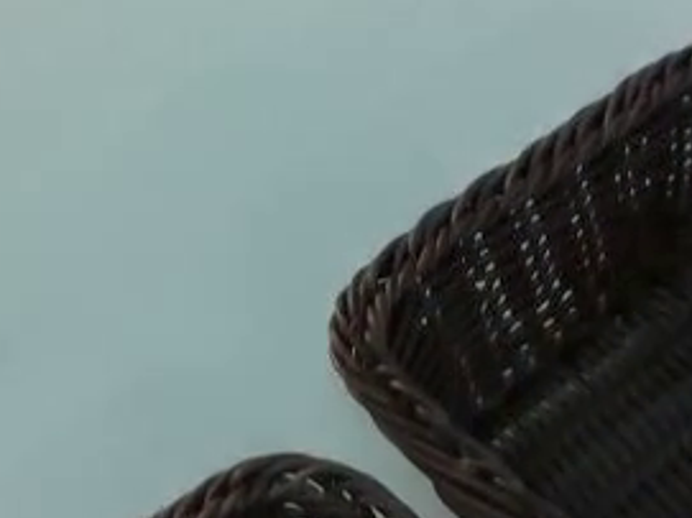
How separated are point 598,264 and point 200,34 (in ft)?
0.648

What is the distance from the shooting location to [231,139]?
578 millimetres

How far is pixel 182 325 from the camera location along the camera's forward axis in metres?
0.522

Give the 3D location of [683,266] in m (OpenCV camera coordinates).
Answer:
(0.108, 0.003, 0.520)

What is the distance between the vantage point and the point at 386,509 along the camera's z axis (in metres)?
0.407

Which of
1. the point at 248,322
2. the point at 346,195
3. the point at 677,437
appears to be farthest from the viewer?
the point at 346,195

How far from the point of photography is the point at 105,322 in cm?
52.2

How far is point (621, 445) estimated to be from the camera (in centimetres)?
47.5

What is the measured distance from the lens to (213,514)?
401 mm

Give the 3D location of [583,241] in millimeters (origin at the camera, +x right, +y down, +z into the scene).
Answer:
(73, -5, 493)

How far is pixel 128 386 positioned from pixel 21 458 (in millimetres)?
43

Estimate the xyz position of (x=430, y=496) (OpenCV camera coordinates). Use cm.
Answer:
(2.6, 7.3, 48.1)

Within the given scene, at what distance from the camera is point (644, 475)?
467 millimetres

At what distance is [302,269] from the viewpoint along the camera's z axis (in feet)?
1.770

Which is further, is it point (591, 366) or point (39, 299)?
point (39, 299)

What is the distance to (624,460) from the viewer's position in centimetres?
47.1

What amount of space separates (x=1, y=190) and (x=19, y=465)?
0.393ft

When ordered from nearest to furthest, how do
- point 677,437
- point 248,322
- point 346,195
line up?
1. point 677,437
2. point 248,322
3. point 346,195

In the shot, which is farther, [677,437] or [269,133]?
[269,133]

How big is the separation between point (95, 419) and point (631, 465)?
0.551 ft

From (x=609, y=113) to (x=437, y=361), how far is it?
0.304ft

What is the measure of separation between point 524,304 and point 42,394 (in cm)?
15.8

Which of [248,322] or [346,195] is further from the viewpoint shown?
[346,195]
